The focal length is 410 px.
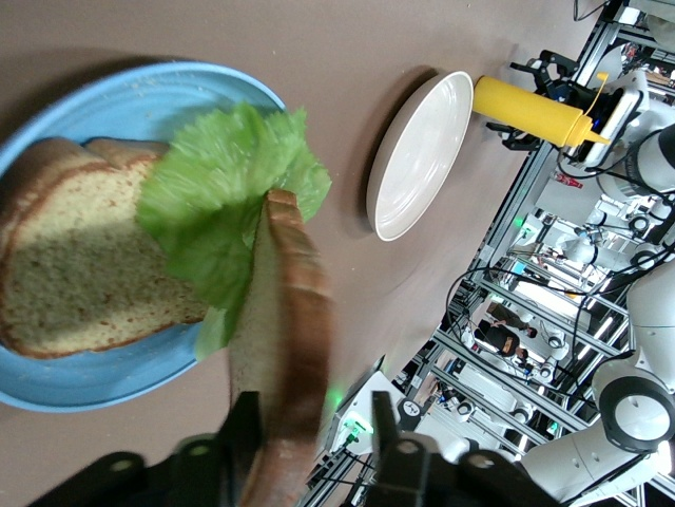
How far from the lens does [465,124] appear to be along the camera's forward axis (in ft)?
1.693

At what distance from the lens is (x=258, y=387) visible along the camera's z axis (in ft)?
0.493

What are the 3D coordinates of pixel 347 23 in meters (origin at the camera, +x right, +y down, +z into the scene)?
(0.005, -0.162, 0.282)

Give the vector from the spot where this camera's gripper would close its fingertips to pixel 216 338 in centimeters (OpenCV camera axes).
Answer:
(-6.5, -1.4, 8.4)

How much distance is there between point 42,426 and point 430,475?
0.243 m

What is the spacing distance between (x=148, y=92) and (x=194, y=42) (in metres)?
0.039

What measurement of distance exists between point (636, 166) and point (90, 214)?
2.592 feet

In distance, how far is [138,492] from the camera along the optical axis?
4.10 inches

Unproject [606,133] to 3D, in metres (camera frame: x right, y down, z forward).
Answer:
(0.358, -0.168, 0.545)

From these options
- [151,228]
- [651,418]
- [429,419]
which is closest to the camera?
[151,228]

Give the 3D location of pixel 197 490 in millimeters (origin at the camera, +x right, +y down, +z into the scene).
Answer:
(-32, 52, 91)

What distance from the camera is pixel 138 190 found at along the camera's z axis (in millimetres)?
183

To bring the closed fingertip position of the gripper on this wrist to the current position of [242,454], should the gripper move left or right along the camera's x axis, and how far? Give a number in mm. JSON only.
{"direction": "left", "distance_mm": 21}

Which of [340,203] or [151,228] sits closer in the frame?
[151,228]

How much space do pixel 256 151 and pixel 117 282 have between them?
0.321 feet

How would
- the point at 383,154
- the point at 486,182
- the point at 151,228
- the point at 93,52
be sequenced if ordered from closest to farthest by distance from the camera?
the point at 93,52, the point at 151,228, the point at 383,154, the point at 486,182

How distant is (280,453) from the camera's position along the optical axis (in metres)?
0.123

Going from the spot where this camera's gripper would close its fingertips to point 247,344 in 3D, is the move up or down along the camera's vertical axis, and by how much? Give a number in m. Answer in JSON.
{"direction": "up", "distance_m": 0.024}

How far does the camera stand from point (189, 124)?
202 mm

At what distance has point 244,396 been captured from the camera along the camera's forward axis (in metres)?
0.156

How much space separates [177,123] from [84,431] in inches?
8.52

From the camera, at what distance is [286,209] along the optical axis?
0.672ft

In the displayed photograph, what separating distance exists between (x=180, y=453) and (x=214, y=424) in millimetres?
339

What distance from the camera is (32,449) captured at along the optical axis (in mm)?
243

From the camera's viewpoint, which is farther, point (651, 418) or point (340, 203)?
point (651, 418)

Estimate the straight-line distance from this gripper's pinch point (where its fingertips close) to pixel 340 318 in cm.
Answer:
41.9
